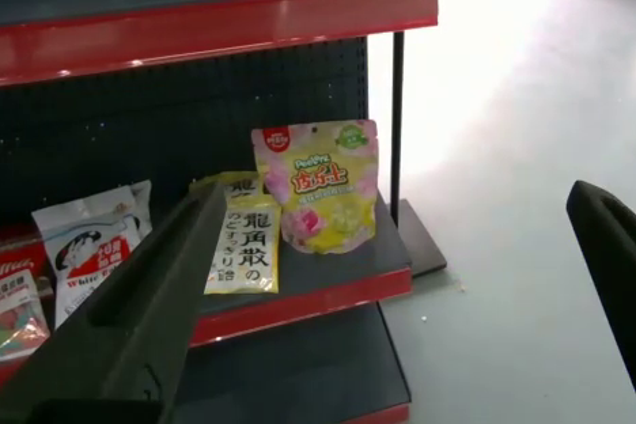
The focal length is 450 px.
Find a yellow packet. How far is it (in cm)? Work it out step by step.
Location: (317, 158)
Opposite edges: (270, 193), (377, 183)
Apparent size = sqrt((377 - 270)^2 + (193 - 183)^2) = 107 px
Real size: about 15.5 cm
Distance = focal length * real size / apparent size = 450 * 15.5 / 107 = 65.2 cm
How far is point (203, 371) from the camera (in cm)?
99.1
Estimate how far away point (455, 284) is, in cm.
131.7
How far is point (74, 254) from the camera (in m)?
0.654
